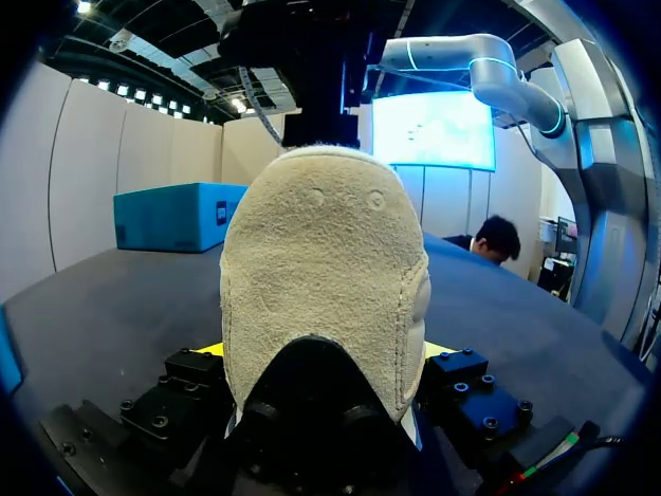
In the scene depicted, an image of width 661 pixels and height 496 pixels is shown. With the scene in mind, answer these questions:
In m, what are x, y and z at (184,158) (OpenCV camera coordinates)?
(-1.691, -1.061, 2.049)

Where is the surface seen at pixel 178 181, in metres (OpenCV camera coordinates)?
(-1.732, -0.774, 2.044)

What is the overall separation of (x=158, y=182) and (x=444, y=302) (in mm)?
2608

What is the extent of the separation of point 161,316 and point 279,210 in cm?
20.4

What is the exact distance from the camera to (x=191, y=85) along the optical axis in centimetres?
355.8

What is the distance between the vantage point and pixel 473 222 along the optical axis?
81.54 inches

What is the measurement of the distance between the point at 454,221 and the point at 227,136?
9.500 ft

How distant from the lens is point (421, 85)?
3401mm

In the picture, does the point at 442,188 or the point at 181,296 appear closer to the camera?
the point at 181,296

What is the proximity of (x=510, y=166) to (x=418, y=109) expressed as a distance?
1.344m

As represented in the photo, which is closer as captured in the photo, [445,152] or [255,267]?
[255,267]

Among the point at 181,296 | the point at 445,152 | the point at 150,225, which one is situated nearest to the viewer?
the point at 181,296

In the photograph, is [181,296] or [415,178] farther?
[415,178]

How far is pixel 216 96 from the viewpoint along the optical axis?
13.902ft

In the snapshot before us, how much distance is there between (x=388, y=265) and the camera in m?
0.060

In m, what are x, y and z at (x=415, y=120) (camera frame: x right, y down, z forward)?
(0.687, -1.042, 1.511)

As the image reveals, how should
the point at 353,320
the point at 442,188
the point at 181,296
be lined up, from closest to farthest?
the point at 353,320
the point at 181,296
the point at 442,188

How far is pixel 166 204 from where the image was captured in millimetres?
364

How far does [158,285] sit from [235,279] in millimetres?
272

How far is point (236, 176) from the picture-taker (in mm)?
2544

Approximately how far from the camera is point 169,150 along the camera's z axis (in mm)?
1818

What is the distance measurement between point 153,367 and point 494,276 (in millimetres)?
488

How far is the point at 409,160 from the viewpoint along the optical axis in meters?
1.623
